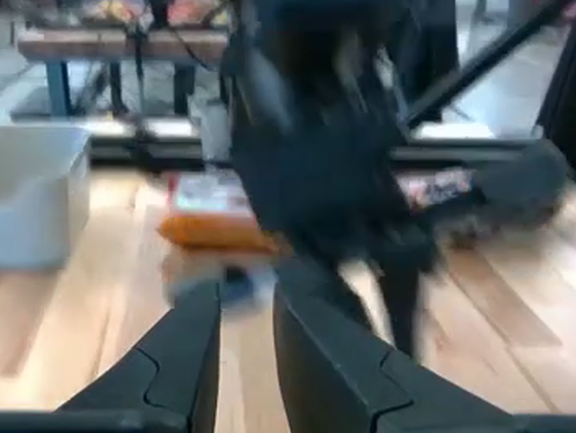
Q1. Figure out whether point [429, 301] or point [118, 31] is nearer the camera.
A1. point [429, 301]

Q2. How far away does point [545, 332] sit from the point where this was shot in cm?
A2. 40

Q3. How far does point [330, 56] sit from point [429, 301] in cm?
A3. 26

